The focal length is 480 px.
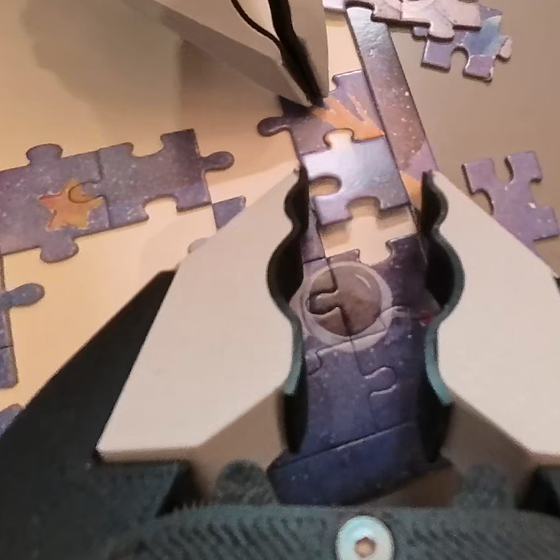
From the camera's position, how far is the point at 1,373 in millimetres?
159

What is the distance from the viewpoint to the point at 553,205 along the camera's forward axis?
0.15 metres

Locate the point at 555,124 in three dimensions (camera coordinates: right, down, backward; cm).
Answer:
(10.2, -5.7, -15.6)

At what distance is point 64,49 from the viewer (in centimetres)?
17.2

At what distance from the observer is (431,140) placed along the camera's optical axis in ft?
0.52

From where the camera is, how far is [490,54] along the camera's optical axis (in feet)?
0.52

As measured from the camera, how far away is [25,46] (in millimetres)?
173

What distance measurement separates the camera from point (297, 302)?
0.507 feet

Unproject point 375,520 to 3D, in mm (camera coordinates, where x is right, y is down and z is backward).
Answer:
(11, 26, -55)

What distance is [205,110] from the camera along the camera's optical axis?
0.17 metres

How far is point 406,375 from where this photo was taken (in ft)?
0.49
